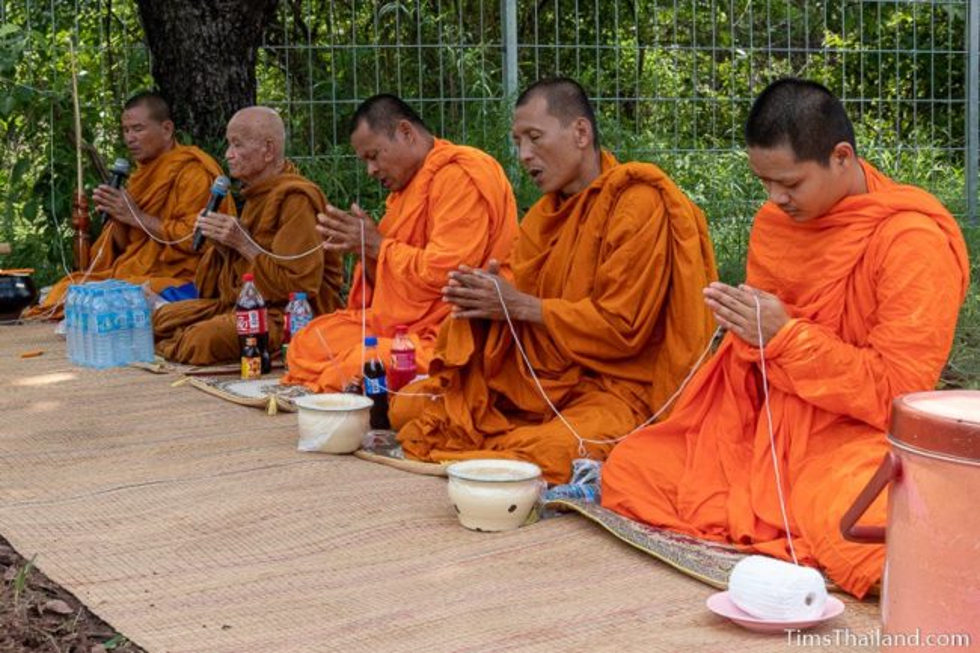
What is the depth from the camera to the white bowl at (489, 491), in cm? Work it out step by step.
Edges: (446, 486), (544, 486)
Actual span across the line of sight ≈ 28.2 cm
Span in the image = 544 - 446 = 98 px
Focal length ≈ 1380 px
Distance from the camera = focal length * actual span / span in the image = 1380 * 28.2 / 98 = 397.1 cm
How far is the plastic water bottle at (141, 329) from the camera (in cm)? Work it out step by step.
Edges: (136, 285), (143, 363)
Actual span across the line of sight ≈ 40.4 cm
Span in the image = sqrt((143 - 136)^2 + (363 - 285)^2) = 78 px
Distance from the camera = focal length * actual span / span in the image = 1380 * 40.4 / 78 = 714.8 cm
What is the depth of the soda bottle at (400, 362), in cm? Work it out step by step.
Edges: (401, 325), (401, 389)
Actual span across the line of sight ≈ 25.8 cm
Span in the image = 389 - 325 = 64 px
Distance from the camera = focal length * actual span / span in the image = 1380 * 25.8 / 64 = 556.3 cm
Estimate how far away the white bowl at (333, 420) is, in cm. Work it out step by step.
Edges: (296, 423), (370, 423)
Actual span across the line of sight ≈ 26.7 cm
Span in the image = 370 - 296 = 74 px
Distance from the camera = focal length * actual span / span in the image = 1380 * 26.7 / 74 = 497.9 cm
